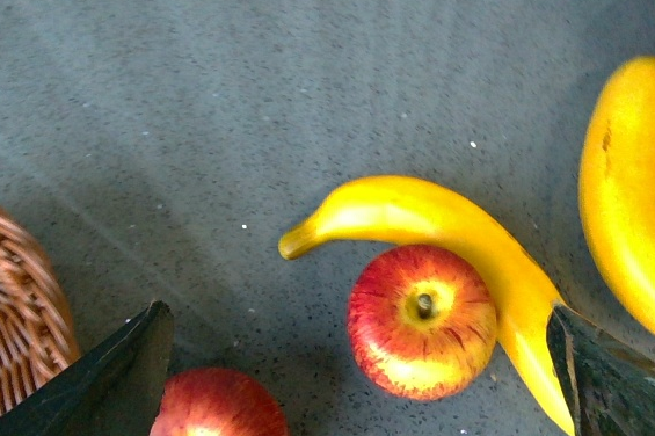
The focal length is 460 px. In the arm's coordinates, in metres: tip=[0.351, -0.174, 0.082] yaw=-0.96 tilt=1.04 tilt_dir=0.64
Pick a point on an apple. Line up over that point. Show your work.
Apple: pixel (421, 306)
Going straight down, the gripper lands at: (340, 412)
Gap right in the picture: about 0.035 m
Gap up in the picture: about 0.036 m
Picture right, in the arm's axes = (cos(yaw), sin(yaw)) = (cos(-0.96), sin(-0.96)) = (0.574, -0.819)
Picture up, in the arm's axes = (-sin(yaw), cos(yaw)) = (0.819, 0.574)
Move = gap right * picture right + gap up * picture up = 0.035 * (0.574, -0.819) + 0.036 * (0.819, 0.574) = (0.050, -0.008) m
Target = tip + move = (0.351, -0.174) + (0.050, -0.008) = (0.401, -0.182) m
Distance to move = sqrt(0.050^2 + (-0.008)^2) = 0.051 m
Lined up before the move (within 0.02 m)? 0.051 >= 0.02, so no
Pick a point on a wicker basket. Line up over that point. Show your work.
Wicker basket: pixel (8, 336)
Going straight down, the gripper lands at: (340, 412)
Gap right in the picture: about -0.181 m
Gap up in the picture: about 0.035 m
Picture right, in the arm's axes = (cos(yaw), sin(yaw)) = (cos(-0.96), sin(-0.96)) = (0.574, -0.819)
Picture up, in the arm's axes = (-sin(yaw), cos(yaw)) = (0.819, 0.574)
Move = gap right * picture right + gap up * picture up = -0.181 * (0.574, -0.819) + 0.035 * (0.819, 0.574) = (-0.075, 0.168) m
Target = tip + move = (0.351, -0.174) + (-0.075, 0.168) = (0.276, -0.006) m
Distance to move = sqrt((-0.075)^2 + 0.168^2) = 0.184 m
Lined up before the move (within 0.02 m)? 0.184 >= 0.02, so no
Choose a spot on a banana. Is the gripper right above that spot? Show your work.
Banana: pixel (634, 242)
Going straight down, the gripper lands at: (340, 412)
Gap right in the picture: about 0.150 m
Gap up in the picture: about 0.075 m
Picture right, in the arm's axes = (cos(yaw), sin(yaw)) = (cos(-0.96), sin(-0.96)) = (0.574, -0.819)
Picture up, in the arm's axes = (-sin(yaw), cos(yaw)) = (0.819, 0.574)
Move = gap right * picture right + gap up * picture up = 0.150 * (0.574, -0.819) + 0.075 * (0.819, 0.574) = (0.148, -0.080) m
Target = tip + move = (0.351, -0.174) + (0.148, -0.080) = (0.499, -0.254) m
Distance to move = sqrt(0.148^2 + (-0.080)^2) = 0.168 m
Lined up (within 0.02 m)? 0.168 >= 0.02, so no
